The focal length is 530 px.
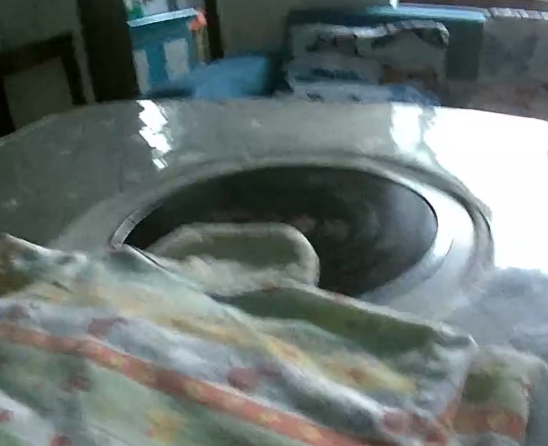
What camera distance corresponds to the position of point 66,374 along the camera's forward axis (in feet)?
0.669

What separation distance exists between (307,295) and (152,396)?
87 millimetres

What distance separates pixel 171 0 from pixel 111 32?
1.663m

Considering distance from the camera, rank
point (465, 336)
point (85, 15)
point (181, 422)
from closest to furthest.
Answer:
1. point (181, 422)
2. point (465, 336)
3. point (85, 15)

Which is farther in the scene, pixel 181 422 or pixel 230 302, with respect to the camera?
pixel 230 302

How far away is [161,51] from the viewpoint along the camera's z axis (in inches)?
136.48

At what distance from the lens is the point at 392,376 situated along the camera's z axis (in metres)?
0.194

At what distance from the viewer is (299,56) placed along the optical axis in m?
1.922

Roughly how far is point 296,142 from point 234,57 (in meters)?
1.555

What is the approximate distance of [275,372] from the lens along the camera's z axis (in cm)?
20.1

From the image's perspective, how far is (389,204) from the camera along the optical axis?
37.8 cm

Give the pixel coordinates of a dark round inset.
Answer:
(299, 222)

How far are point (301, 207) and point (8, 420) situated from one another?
0.842 feet

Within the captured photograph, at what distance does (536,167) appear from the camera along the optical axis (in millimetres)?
425

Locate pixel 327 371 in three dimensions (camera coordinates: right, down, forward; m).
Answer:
(0.021, 0.059, 0.204)

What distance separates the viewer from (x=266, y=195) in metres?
0.416

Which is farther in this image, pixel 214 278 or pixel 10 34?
pixel 10 34

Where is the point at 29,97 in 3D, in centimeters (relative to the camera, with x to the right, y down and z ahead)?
(-148.9, -83.2, 294.3)
